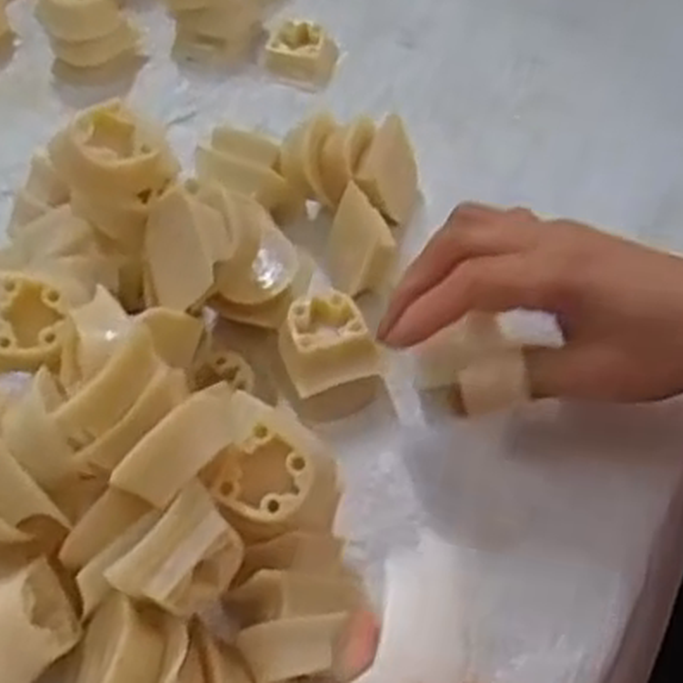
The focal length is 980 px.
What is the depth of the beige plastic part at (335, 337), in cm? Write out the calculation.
Edge pixels: (309, 294), (340, 385)
True span ≈ 4.0 cm
Apparent span = √((340 - 309)² + (385 - 294)²) = 96 px
Depth = focal length × true span / apparent span = 980 × 4.0 / 96 = 40.8 cm
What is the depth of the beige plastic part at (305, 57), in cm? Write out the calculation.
Edge pixels: (266, 40), (334, 67)
True span ≈ 4.0 cm
Apparent span = √((334 - 266)² + (67 - 40)²) = 73 px
Depth = focal length × true span / apparent span = 980 × 4.0 / 73 = 53.7 cm
